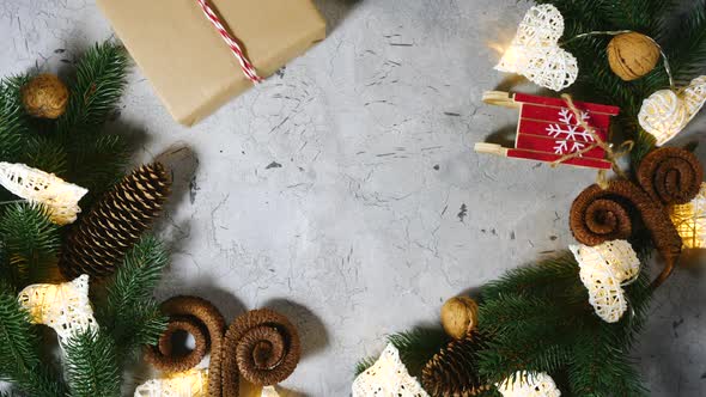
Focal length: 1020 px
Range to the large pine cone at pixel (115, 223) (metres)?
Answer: Its depth is about 0.716 m.
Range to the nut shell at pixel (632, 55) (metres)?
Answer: Its depth is about 0.683 m.
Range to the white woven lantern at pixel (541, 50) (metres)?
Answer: Its depth is about 0.705 m.
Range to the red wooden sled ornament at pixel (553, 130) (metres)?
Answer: Its depth is about 0.719 m.
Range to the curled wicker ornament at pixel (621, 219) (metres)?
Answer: Its depth is about 0.699 m.
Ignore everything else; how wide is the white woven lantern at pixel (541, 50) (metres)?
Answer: About 0.058 m.
